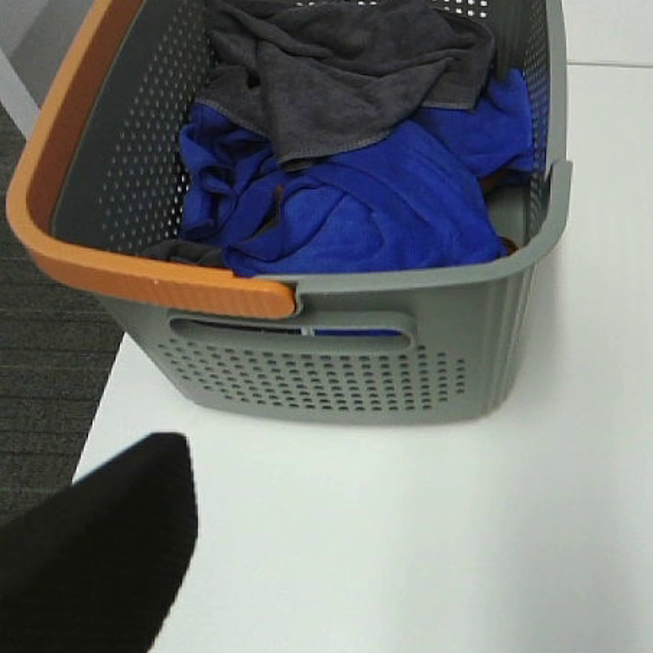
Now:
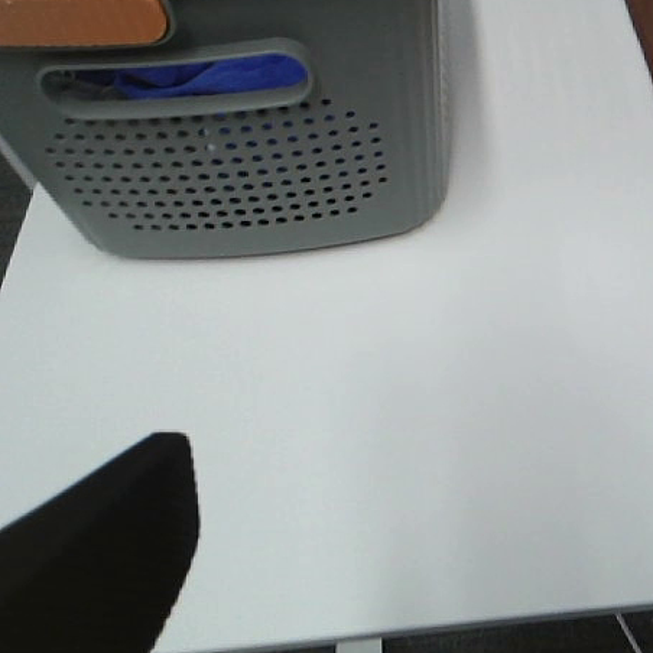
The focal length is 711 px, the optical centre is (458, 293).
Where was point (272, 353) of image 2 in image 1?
[334, 533]
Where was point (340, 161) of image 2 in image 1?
[424, 379]
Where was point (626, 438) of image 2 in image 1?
out of view
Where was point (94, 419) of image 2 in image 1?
hidden
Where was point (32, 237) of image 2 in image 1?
[126, 369]
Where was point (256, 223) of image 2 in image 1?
[337, 408]
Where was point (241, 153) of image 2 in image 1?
[336, 370]
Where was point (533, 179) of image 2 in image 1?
[597, 377]
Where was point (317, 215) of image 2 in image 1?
[393, 408]
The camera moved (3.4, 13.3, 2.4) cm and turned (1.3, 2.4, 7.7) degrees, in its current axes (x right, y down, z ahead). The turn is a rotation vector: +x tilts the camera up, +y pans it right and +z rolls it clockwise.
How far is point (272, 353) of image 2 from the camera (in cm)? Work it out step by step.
Match in image 1: (334, 533)
Lens distortion: small
With the camera's turn undone = (334, 533) rotated by (-1.3, -2.4, -7.7) degrees = (337, 570)
Shift in y = 570 − 353 = 217 px
Pixels from centre = 570 − 293 = 277 px
Depth = (focal length × move down − pixels from centre × move ahead) ÷ shift = (711 × 13.3 − 277 × 2.4) ÷ 217 = (9456.3 − 664.8) ÷ 217 = 8791.5 ÷ 217 = 40.5 cm
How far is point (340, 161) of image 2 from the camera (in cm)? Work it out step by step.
Match in image 1: (424, 379)
Lens distortion: small
With the camera's turn undone = (424, 379) rotated by (-1.3, -2.4, -7.7) degrees = (407, 401)
Shift in y = 401 − 161 = 240 px
Pixels from centre = 401 − 293 = 108 px
Depth = (focal length × move down − pixels from centre × move ahead) ÷ shift = (711 × 13.3 − 108 × 2.4) ÷ 240 = (9456.3 − 259.2) ÷ 240 = 9197.1 ÷ 240 = 38.3 cm
